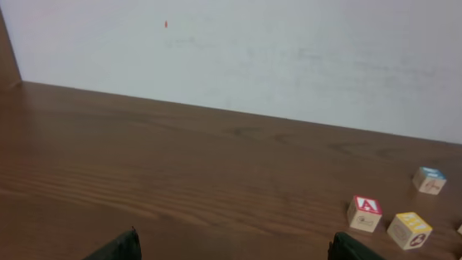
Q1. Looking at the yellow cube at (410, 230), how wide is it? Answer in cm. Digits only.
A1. 4.4

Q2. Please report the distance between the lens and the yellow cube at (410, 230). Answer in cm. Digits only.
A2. 30.5

